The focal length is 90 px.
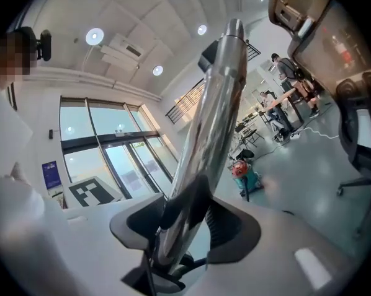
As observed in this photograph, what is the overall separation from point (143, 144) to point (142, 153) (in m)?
0.436

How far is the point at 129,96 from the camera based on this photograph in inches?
145.77

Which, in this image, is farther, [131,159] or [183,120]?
[183,120]

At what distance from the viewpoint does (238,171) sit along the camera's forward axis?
1.147 metres

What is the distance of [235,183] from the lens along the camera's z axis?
5.405 ft

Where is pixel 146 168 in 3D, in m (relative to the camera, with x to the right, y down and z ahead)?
(-1.237, 0.664, 2.832)

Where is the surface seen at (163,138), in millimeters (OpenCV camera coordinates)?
(-1023, -448, 4277)

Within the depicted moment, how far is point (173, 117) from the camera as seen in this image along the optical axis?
5309 mm

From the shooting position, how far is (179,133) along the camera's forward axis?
5.438 metres

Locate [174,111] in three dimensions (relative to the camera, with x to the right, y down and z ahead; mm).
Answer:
(-593, -2141, 5204)

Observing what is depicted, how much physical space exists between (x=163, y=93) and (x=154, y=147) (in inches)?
146.84

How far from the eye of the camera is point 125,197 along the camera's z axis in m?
1.835

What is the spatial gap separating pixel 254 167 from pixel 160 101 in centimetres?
588.8

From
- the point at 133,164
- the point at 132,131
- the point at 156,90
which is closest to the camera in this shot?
the point at 133,164

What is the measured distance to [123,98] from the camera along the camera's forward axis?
3.486m

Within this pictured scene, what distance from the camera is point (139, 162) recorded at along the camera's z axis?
2748mm

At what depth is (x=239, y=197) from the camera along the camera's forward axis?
120.4 centimetres

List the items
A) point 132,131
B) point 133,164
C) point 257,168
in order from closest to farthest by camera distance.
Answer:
point 257,168 < point 133,164 < point 132,131

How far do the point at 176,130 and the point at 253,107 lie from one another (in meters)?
6.768

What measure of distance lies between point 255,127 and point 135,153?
5627mm

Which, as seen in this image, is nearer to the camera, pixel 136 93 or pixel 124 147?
pixel 124 147

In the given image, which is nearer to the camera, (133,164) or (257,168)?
(257,168)

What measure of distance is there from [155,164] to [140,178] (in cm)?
80.0
